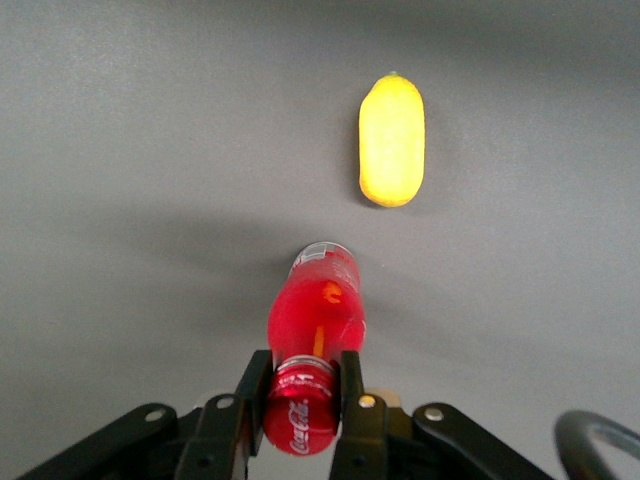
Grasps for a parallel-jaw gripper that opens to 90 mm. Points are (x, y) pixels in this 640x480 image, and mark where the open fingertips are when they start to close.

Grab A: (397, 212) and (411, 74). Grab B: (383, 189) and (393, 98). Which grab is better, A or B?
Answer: A

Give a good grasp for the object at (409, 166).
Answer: [[343, 145], [433, 144]]

